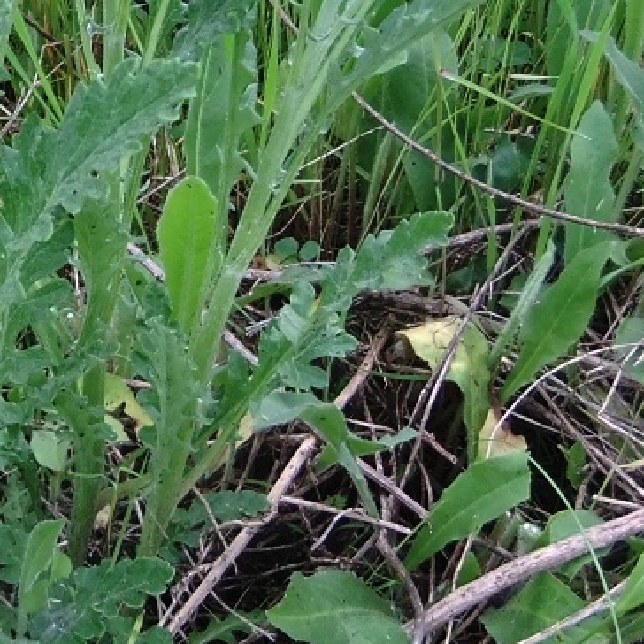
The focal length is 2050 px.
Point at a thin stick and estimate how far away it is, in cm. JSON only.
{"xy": [269, 512], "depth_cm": 67.5}
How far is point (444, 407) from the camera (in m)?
0.735
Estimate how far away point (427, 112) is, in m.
0.767
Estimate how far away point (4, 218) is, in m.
0.555
